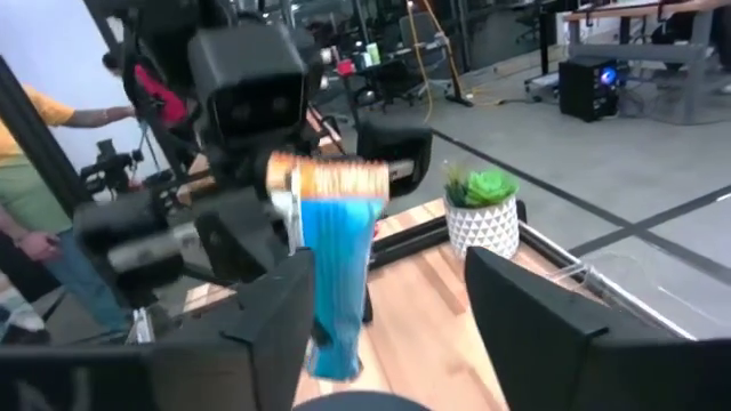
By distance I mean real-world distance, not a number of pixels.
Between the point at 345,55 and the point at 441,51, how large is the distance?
3.955ft

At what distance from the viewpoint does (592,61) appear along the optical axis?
3120mm

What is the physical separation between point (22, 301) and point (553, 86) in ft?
16.54

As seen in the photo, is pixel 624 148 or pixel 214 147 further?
pixel 624 148

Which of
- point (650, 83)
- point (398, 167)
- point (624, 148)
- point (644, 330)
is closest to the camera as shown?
point (644, 330)

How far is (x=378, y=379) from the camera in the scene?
0.55 metres

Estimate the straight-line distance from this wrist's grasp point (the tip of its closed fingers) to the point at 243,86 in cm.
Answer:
10.5

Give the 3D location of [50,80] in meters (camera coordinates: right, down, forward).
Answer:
(-2.711, -1.061, 3.197)

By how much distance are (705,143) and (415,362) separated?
9.634 feet

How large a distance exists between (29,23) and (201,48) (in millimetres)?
4176

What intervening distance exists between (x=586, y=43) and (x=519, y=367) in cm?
427.3

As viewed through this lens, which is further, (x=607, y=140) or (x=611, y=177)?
(x=607, y=140)

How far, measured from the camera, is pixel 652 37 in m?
2.92

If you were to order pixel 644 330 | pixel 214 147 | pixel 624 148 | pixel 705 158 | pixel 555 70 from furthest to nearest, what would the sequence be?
pixel 555 70, pixel 624 148, pixel 705 158, pixel 214 147, pixel 644 330

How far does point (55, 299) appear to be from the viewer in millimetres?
2837

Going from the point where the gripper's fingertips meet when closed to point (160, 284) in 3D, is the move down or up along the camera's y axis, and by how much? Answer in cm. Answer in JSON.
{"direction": "down", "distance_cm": 2.4}

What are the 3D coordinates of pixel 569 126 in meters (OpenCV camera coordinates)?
(1.814, -0.674, 3.253)

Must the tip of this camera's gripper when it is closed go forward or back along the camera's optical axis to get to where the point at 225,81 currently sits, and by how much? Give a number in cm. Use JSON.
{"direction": "forward", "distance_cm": 4.6}

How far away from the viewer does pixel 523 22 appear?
203.69 inches

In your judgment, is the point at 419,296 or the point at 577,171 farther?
the point at 577,171

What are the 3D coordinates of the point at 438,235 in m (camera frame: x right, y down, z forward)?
(0.163, 0.072, 0.811)

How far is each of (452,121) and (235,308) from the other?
171.14 inches

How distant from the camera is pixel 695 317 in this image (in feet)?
4.51

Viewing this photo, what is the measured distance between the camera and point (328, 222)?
0.12 metres

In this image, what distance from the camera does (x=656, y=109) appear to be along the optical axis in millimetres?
2951

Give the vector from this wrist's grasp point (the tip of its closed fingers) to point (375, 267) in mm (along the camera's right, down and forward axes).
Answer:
(15, 118, 677)

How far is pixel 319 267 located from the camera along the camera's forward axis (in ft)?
0.42
